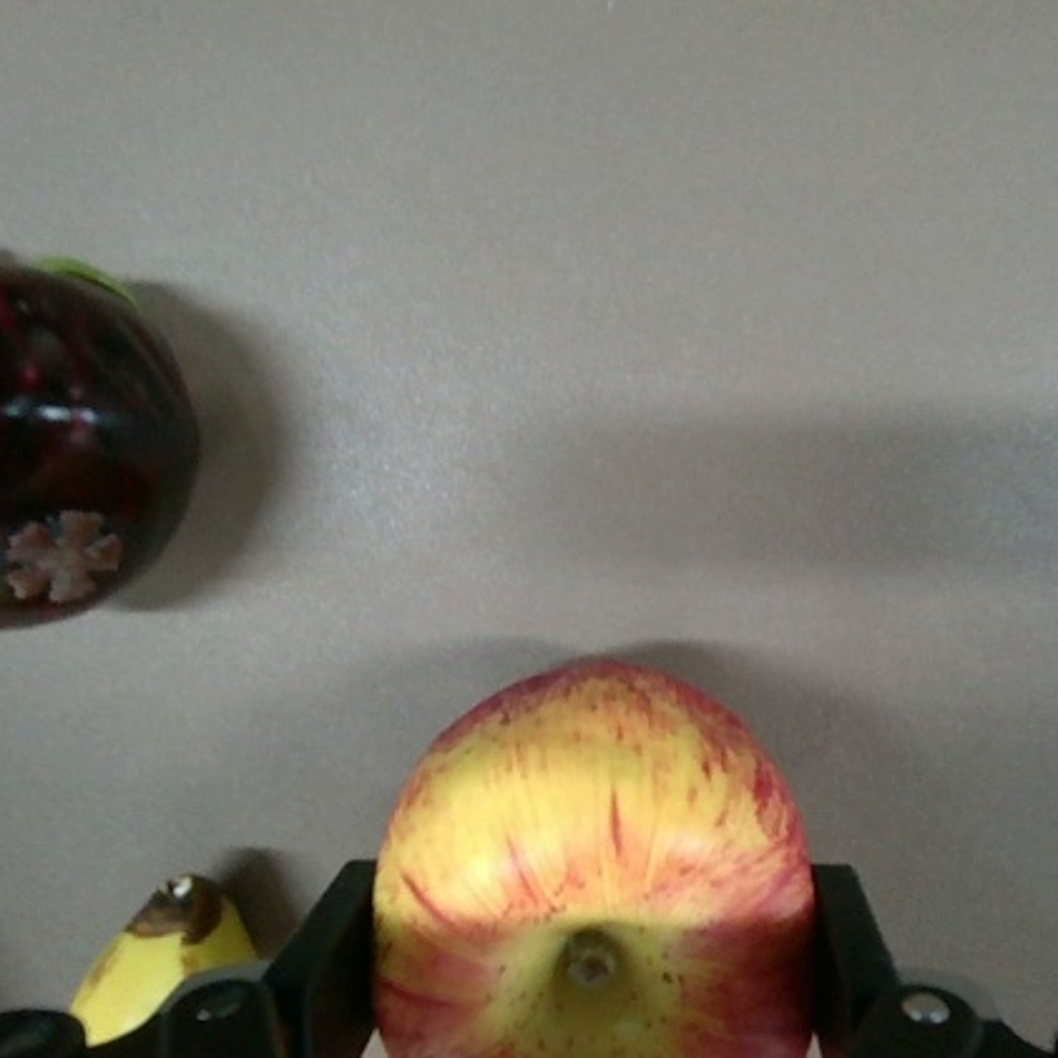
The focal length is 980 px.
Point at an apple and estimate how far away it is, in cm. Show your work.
Position in the image: (591, 905)
Edge pixels: (375, 910), (812, 910)
Apparent size = 812 − 375 = 437 px
Actual size ≈ 6.1 cm
Distance from the camera = focal length × actual size ÷ apparent size = 980 × 6.1 ÷ 437 = 13.7 cm
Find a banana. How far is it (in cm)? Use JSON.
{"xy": [189, 931], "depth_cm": 17.4}
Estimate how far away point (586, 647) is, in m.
0.193
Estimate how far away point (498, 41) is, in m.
0.182
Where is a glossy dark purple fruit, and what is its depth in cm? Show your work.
Position in the image: (23, 428)
Edge pixels: (22, 267), (22, 624)
Apparent size = 624 − 267 = 357 px
Actual size ≈ 5.5 cm
Distance from the camera = focal length × actual size ÷ apparent size = 980 × 5.5 ÷ 357 = 15.1 cm
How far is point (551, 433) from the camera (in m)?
0.189
